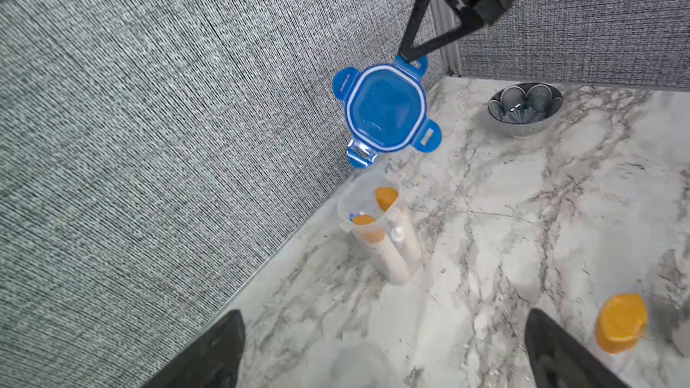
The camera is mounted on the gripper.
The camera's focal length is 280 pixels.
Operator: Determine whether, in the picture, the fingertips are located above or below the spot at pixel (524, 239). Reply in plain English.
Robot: The fingertips appear below the spot at pixel (524, 239) in the picture.
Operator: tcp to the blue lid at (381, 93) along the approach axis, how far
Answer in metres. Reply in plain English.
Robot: Measured along the approach axis, the fingertips are short of the blue lid at (381, 93) by 0.218 m.
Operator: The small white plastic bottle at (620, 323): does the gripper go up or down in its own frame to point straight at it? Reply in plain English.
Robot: In gripper coordinates, the vertical direction toward the small white plastic bottle at (620, 323) is down.
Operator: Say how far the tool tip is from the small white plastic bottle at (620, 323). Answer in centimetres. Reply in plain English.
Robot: The straight-line distance between the gripper tips and the small white plastic bottle at (620, 323) is 19.9 cm.
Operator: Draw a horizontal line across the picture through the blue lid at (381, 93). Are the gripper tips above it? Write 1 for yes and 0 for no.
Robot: 0.
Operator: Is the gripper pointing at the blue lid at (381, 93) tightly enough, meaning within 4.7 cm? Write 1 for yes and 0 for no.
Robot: 1
